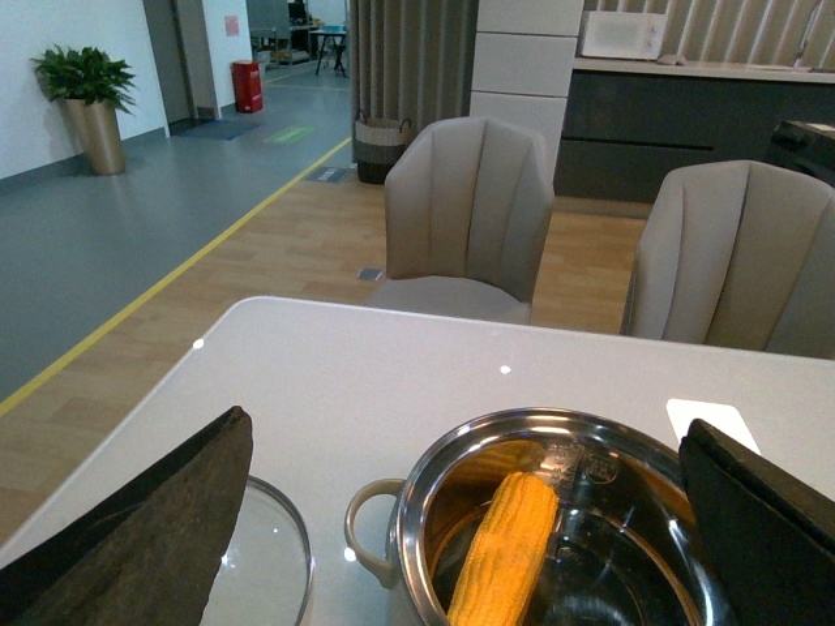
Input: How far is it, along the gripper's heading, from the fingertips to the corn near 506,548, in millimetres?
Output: 160 mm
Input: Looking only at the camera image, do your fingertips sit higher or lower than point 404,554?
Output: Higher
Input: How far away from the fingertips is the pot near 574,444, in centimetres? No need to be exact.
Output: 34 cm
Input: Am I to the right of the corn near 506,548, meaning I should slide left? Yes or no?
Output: No
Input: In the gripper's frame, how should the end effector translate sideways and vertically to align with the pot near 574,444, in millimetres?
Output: Right by 117 mm / down by 224 mm
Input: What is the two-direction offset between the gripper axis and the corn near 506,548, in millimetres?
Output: Right by 55 mm / down by 254 mm
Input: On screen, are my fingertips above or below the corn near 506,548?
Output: Above
